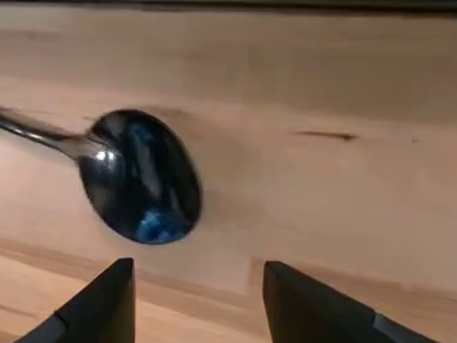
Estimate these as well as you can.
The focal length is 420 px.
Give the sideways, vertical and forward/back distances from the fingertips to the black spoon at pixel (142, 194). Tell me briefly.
Shift 1 inch to the left, 1 inch up and 1 inch forward.
